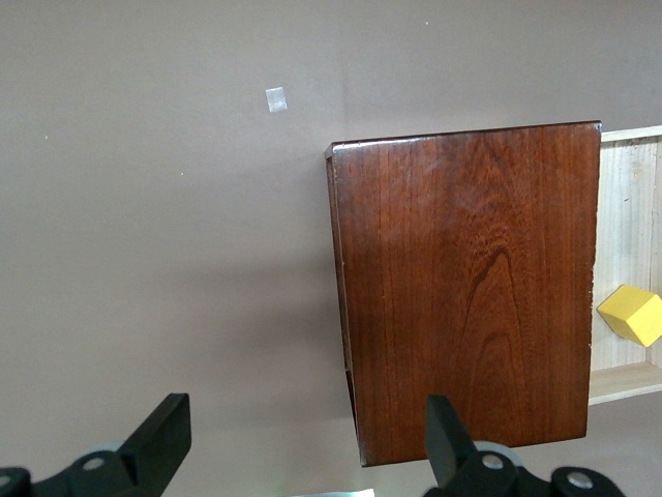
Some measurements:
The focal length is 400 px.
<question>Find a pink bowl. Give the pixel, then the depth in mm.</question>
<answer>I don't see any pink bowl in this image.</answer>
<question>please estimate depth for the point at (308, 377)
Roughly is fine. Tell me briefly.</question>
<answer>Measured from the camera, the point at (308, 377) is 635 mm away.</answer>
